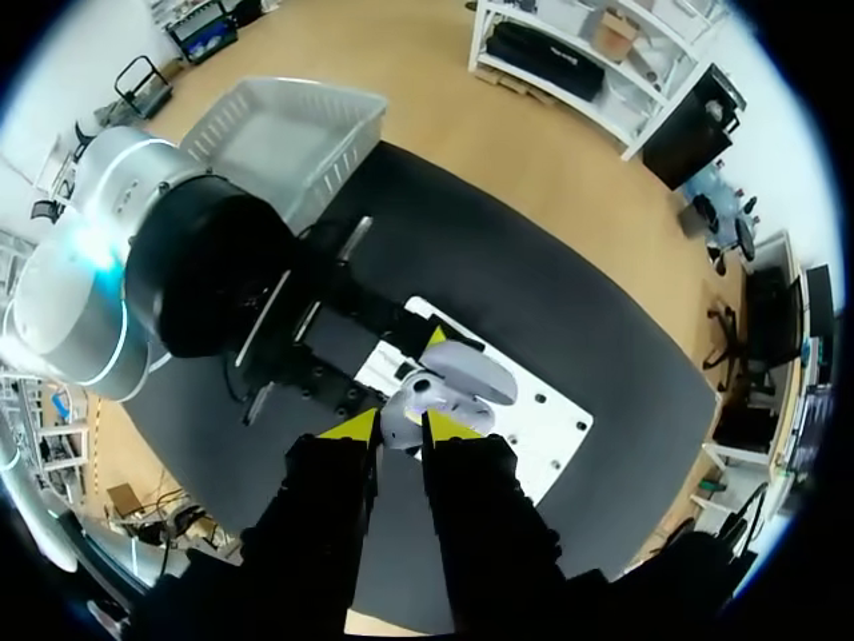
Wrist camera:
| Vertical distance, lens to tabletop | 13 inches. |
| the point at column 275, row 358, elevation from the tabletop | 8 inches. |
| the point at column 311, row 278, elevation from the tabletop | 8 inches. |
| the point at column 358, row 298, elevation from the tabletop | 8 inches. |
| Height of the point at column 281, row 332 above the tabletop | 8 inches. |
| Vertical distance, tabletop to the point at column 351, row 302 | 8 inches. |
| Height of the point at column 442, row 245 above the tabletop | 0 inches. |
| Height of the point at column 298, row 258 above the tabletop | 8 inches. |
